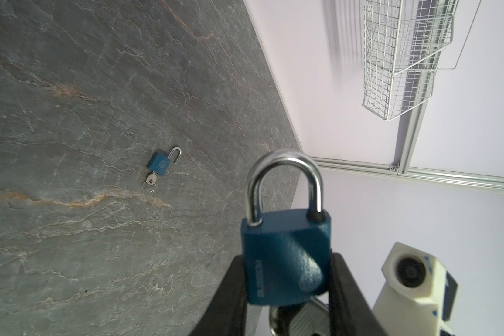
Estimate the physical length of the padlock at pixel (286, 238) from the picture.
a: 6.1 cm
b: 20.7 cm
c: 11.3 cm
a: 6.1 cm
